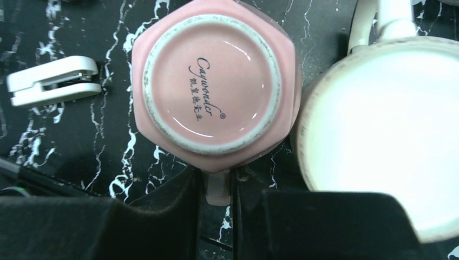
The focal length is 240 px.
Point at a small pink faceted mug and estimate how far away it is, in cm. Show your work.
Location: (217, 78)
Edge pixels: (155, 23), (275, 146)
Span in the image = √((275 - 155)² + (146 - 23)²) = 172 px
Actual span ≈ 6.1 cm
Depth = focal length × actual span / span in the image = 240 × 6.1 / 172 = 8.5 cm
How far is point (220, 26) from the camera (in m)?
0.076
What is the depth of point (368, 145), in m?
0.114
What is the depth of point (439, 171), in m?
0.109
